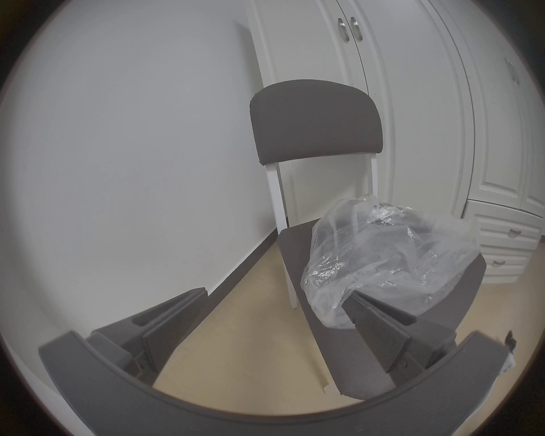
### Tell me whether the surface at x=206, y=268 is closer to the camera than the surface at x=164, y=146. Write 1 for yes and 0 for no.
0

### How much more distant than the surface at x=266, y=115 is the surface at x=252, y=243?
Estimated 59.5 cm.

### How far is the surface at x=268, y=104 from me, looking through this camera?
27.6 cm.

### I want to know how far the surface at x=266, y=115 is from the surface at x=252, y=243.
About 71.2 cm.

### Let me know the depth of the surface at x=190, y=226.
Estimated at 54.5 cm.

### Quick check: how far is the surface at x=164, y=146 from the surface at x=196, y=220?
Best guess: 31.2 cm.

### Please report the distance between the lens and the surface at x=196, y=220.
The camera is 56.8 cm from the surface at x=196, y=220.

